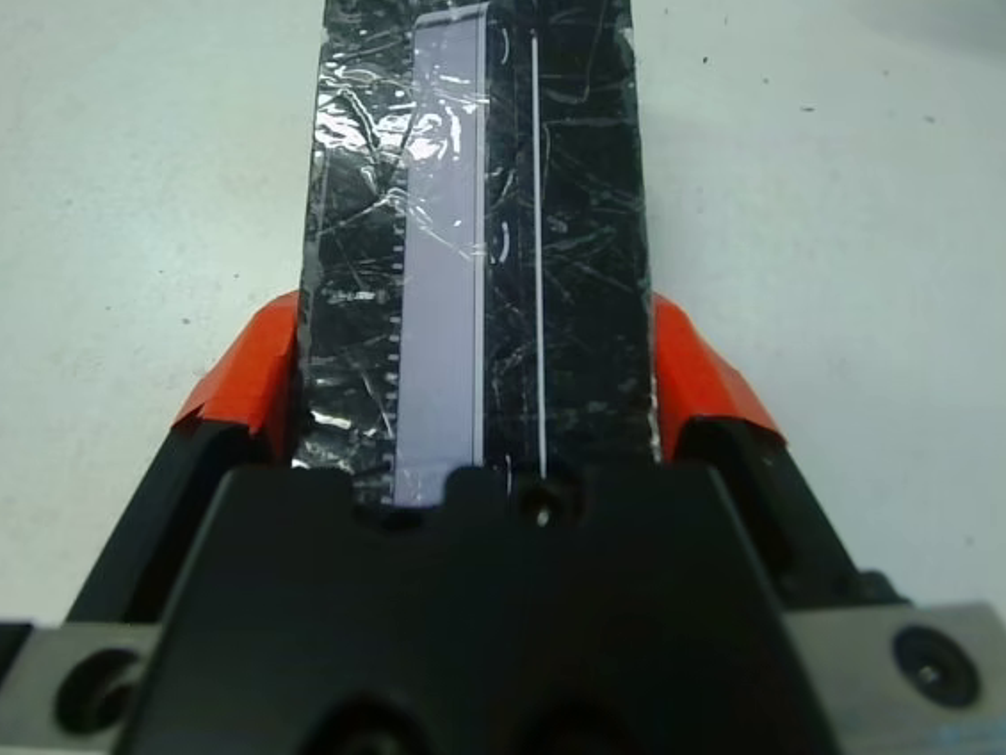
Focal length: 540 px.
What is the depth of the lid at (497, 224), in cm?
10.6
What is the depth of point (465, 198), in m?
0.10
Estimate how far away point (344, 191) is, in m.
0.11
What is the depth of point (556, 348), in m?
0.10
